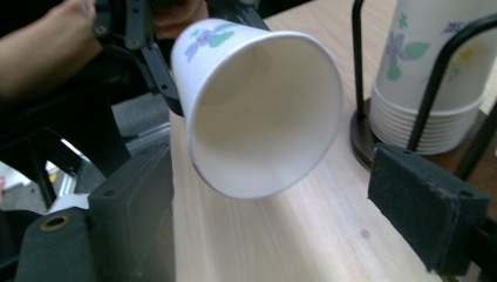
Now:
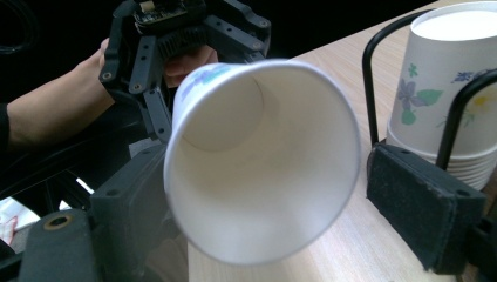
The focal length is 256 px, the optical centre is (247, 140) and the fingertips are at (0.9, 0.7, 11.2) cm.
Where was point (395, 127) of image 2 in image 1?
[380, 84]
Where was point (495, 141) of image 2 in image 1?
[476, 97]
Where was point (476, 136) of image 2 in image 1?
[458, 92]
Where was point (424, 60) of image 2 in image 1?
[416, 9]
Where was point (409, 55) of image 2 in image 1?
[401, 4]
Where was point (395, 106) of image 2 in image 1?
[382, 62]
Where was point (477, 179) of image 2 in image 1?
[455, 136]
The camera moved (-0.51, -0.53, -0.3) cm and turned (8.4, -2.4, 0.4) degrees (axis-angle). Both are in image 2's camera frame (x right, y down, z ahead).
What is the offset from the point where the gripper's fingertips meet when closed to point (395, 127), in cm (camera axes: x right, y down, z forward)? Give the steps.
Same point in image 1: (380, 84)
Lens distortion: small
Without the rotation = (380, 84) rotated by (-8.4, 2.4, -0.4) degrees = (391, 121)
Shift in y = 121 − 127 = -6 px, too small to triangulate
Depth by eye ≈ 19.4 cm
Right of the camera = (x − centre x) × depth / focal length = (395 − 247) × 19.4 / 256 = 11.2 cm
Down from the camera = (y − centre y) × depth / focal length = (127 − 140) × 19.4 / 256 = -1.0 cm
From the fingertips = (right, down, depth) − fingertips = (11.2, -1.0, 19.4) − (0.9, 0.7, 11.2) = (10.3, -1.7, 8.2) cm
Is that point where the fingertips would close? no
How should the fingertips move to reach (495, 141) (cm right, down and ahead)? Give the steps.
Same point in image 1: (476, 97)
Lens distortion: small
Without the rotation = (476, 97) rotated by (-8.4, 2.4, -0.4) degrees = (492, 132)
Shift in y = 132 − 141 = -9 px, too small to triangulate
Depth by eye ≈ 16.4 cm
Right of the camera = (x − centre x) × depth / focal length = (495 − 247) × 16.4 / 256 = 15.9 cm
Down from the camera = (y − centre y) × depth / focal length = (141 − 140) × 16.4 / 256 = 0.1 cm
From the fingertips = (right, down, depth) − fingertips = (15.9, 0.1, 16.4) − (0.9, 0.7, 11.2) = (15.0, -0.6, 5.2) cm
Is that point where the fingertips would close? no
